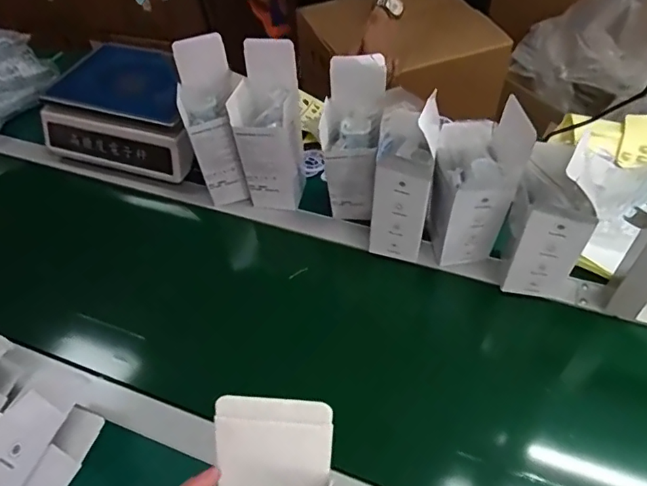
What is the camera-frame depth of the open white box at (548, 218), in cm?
61.2
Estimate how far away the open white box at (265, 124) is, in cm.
74.5
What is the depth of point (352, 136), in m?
0.67
